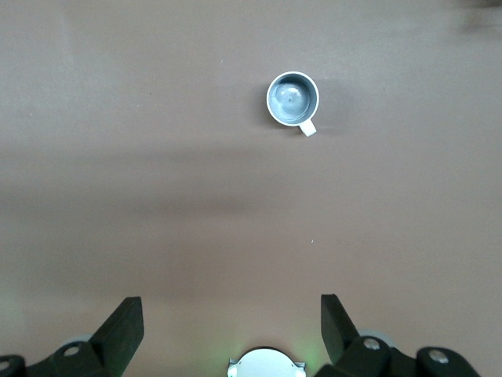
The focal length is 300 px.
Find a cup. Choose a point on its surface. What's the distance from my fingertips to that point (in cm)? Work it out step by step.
Where the fingertips would meet: pixel (233, 300), depth ≈ 16.4 cm
Cup: pixel (293, 93), depth ≈ 56.0 cm
Ahead = object depth - fingertip depth = 56.0 - 16.4 = 39.6 cm
Right of the fingertips ≈ 8.6 cm
Down from the fingertips ≈ -23.7 cm
Total distance = √(ahead² + right² + down²) = √(39.6² + 8.6² + (-23.7)²) = 46.9 cm
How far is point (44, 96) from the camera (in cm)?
61.1
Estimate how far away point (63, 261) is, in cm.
71.3
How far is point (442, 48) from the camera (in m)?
0.519
